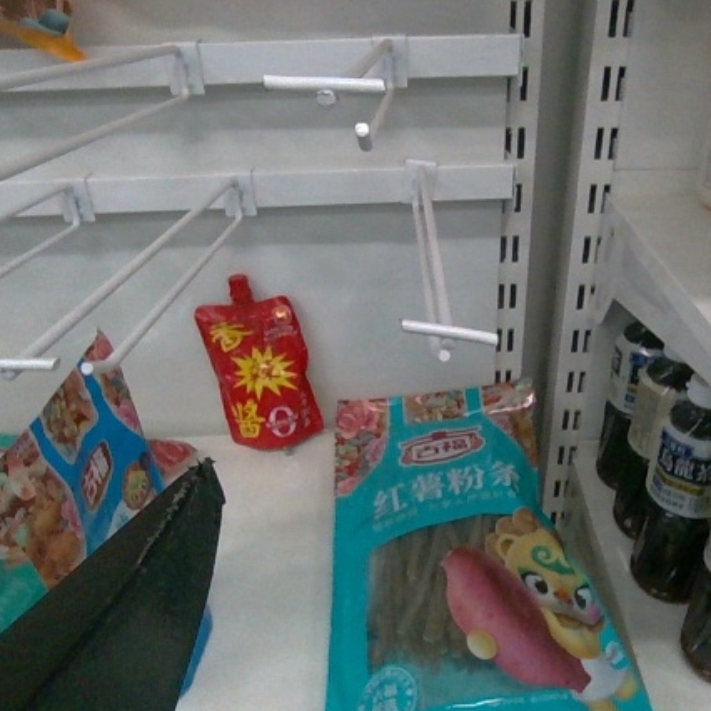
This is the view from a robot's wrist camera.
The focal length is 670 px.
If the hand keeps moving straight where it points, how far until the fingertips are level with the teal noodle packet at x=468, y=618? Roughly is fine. Something like 21 centimetres.
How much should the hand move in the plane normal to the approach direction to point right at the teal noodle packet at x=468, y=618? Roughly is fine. Shift 2 centimetres right and 31 centimetres down.
